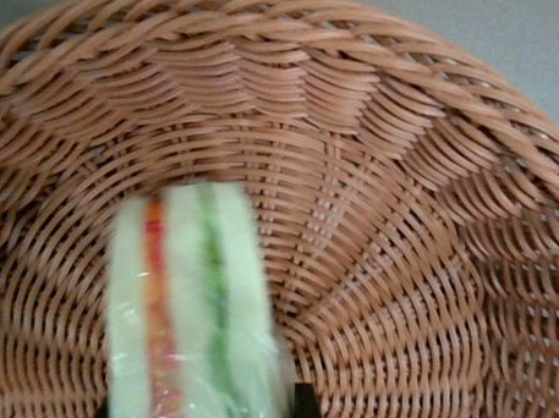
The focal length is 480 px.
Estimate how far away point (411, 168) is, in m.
0.177
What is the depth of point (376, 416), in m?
0.202
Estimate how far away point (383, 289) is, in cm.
19.1
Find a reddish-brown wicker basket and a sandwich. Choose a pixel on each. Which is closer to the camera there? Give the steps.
Reddish-brown wicker basket: pixel (436, 224), depth ≈ 18.4 cm
Sandwich: pixel (196, 331), depth ≈ 13.4 cm
Compare the depths: 13.4 < 18.4
Answer: sandwich
